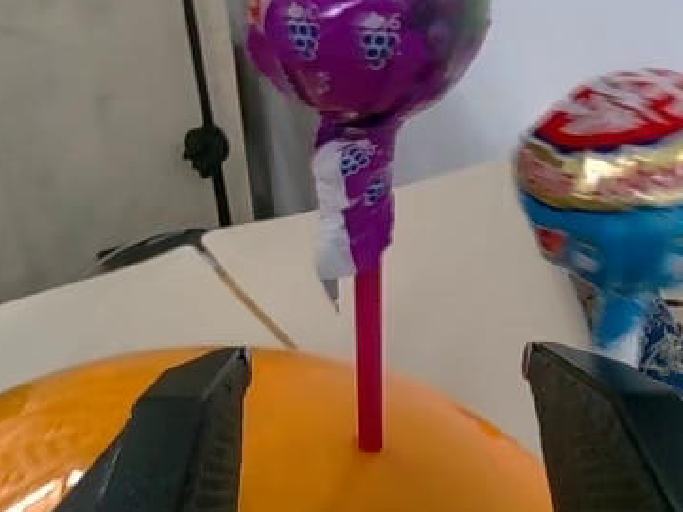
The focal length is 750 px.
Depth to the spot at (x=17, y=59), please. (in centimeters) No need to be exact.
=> around 92 cm
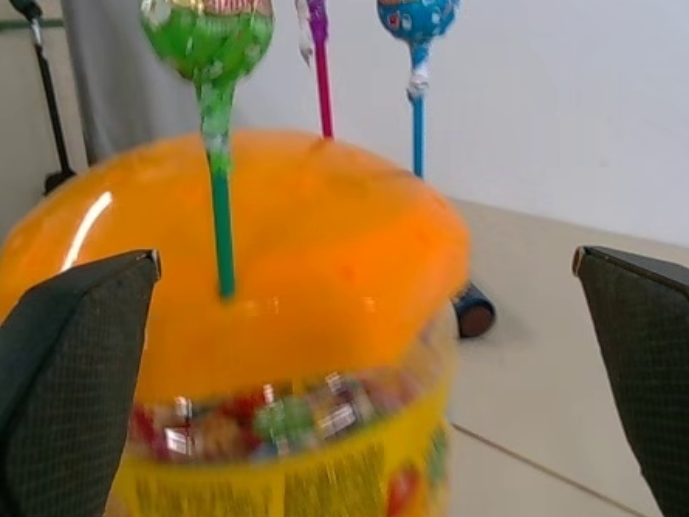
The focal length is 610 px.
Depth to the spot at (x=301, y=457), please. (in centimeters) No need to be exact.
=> around 15 cm
